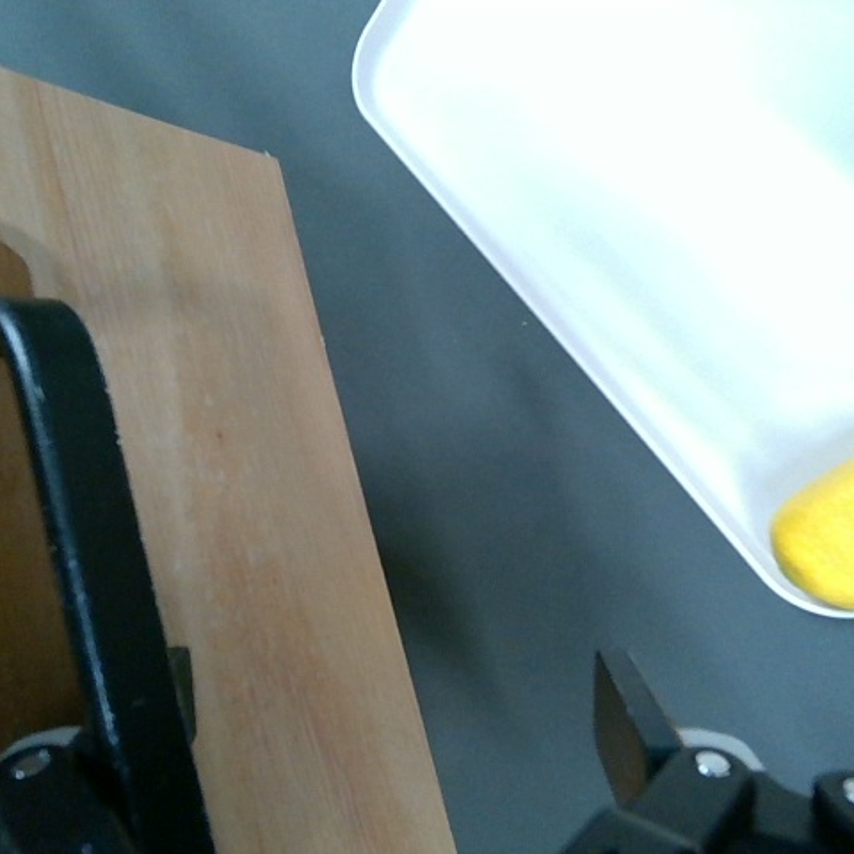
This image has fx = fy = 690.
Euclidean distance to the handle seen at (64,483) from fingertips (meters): 0.083
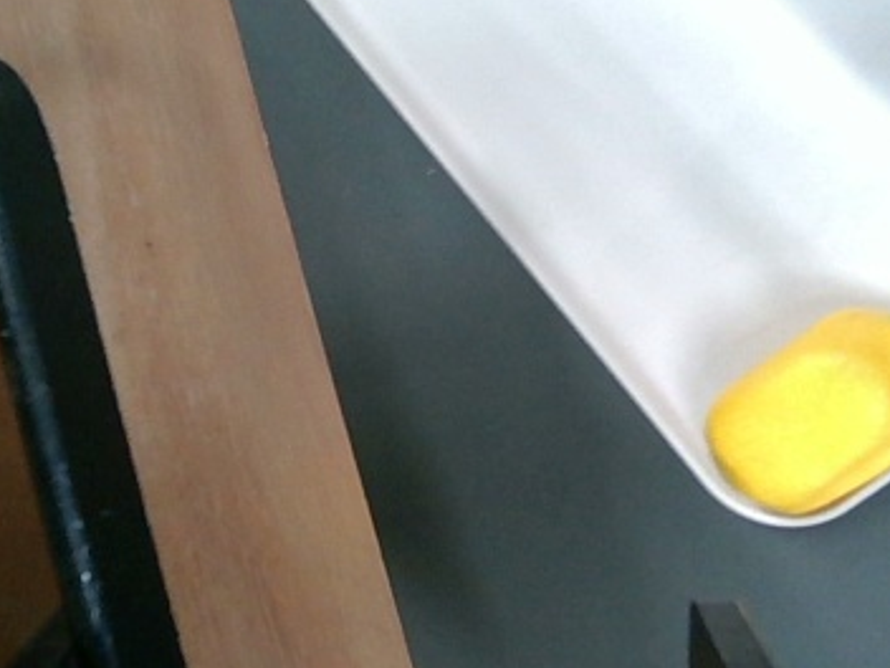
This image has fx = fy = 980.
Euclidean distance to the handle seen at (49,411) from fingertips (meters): 0.065
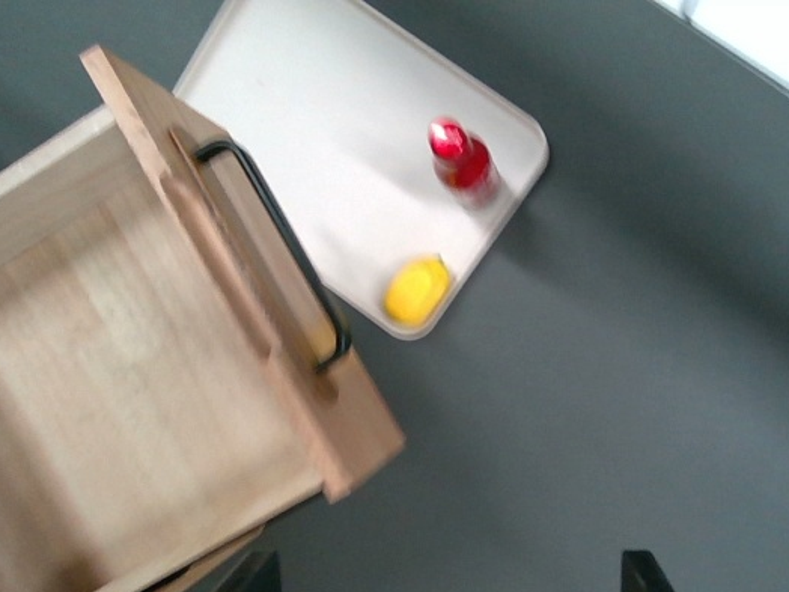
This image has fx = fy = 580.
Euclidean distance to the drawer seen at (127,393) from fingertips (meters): 0.358
